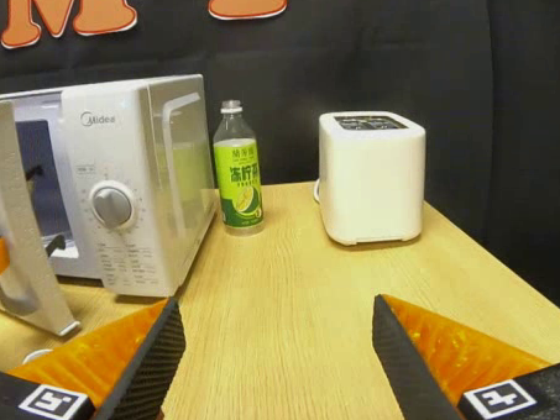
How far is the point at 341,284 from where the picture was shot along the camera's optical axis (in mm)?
423

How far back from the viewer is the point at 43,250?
28.7cm

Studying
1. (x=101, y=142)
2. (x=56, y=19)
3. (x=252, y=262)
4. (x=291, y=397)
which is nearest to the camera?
(x=291, y=397)

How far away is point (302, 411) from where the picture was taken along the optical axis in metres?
0.254

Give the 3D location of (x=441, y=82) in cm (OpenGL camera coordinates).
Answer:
(35.1, 29.6, -75.1)

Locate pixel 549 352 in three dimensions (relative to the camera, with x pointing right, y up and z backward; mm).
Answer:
(219, -151, -253)

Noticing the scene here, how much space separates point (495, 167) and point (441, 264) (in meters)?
0.504

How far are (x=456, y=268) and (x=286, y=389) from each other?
24.7 cm

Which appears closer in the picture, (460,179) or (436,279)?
(436,279)

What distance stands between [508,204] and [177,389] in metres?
0.795

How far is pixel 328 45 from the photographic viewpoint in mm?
716

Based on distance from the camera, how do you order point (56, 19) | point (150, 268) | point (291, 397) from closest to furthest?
point (291, 397)
point (150, 268)
point (56, 19)

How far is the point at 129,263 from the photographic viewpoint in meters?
0.379

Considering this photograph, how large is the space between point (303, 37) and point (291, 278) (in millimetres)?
542

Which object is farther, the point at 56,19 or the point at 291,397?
the point at 56,19

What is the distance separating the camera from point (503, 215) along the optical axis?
803 mm

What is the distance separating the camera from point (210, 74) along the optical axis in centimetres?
73.3

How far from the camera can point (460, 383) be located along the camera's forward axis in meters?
0.093

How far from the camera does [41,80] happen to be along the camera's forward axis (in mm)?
715

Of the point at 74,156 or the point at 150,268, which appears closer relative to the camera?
the point at 74,156

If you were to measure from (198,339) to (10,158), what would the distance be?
0.783ft

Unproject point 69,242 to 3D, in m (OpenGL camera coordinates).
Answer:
(-0.251, -0.056, -0.430)

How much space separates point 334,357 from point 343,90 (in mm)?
617
